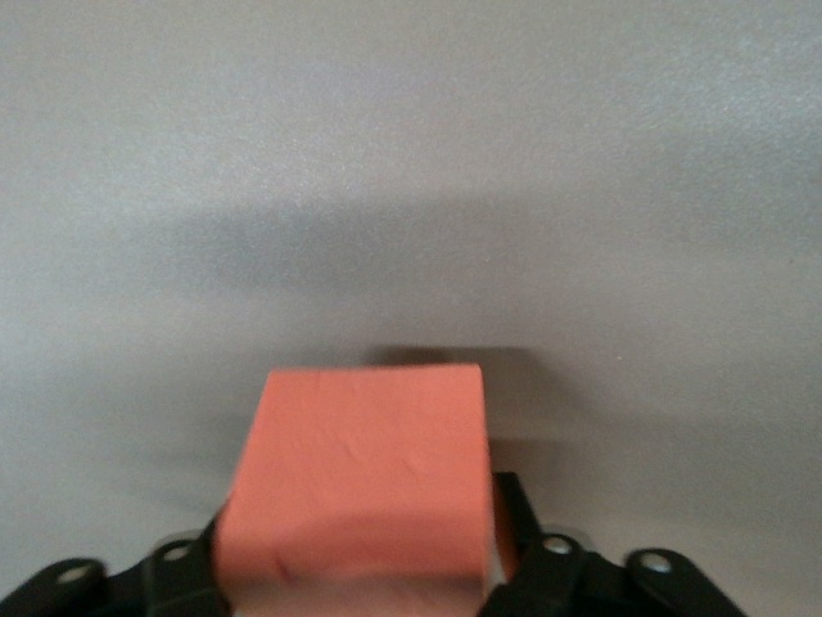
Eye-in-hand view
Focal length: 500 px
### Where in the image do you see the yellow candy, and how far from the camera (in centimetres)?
not in the image

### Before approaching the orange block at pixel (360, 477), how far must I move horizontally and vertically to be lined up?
0.3cm to the left and 2.4cm up

